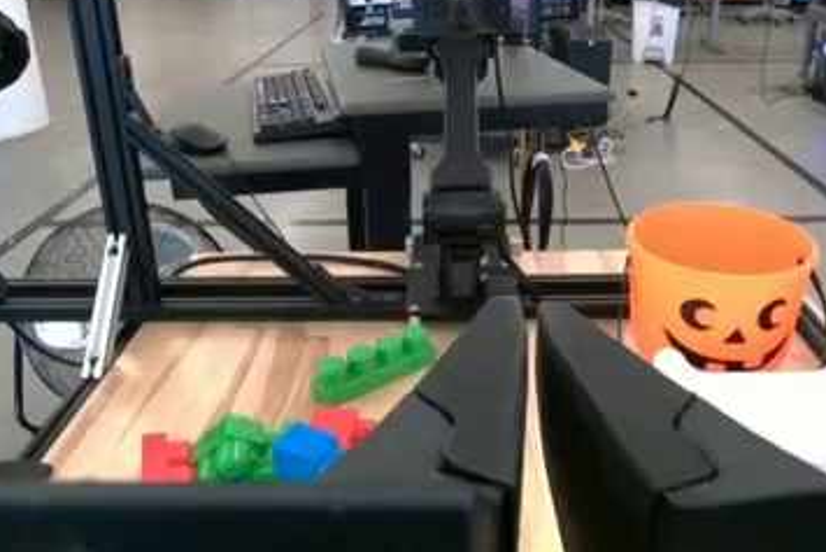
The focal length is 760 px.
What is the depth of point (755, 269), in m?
0.762
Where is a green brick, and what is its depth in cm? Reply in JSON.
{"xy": [373, 364], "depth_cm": 72.2}
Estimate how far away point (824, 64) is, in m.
4.975
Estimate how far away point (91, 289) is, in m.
0.844
